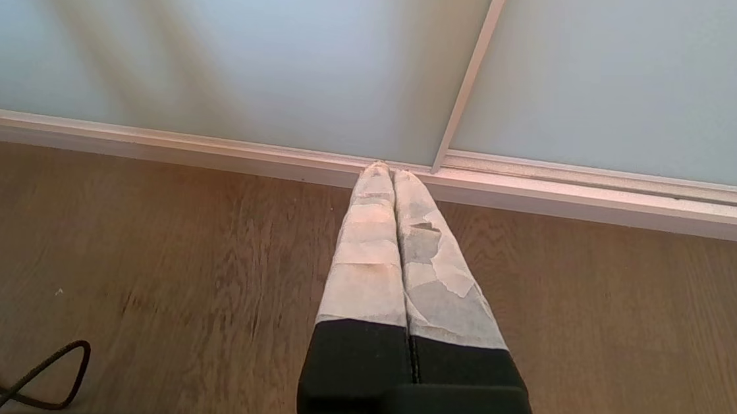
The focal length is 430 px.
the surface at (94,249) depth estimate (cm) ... 73.0
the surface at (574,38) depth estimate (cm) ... 48.1
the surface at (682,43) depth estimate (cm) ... 47.4
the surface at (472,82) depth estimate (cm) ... 55.2
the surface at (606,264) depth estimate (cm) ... 78.3
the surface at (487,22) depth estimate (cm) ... 46.8
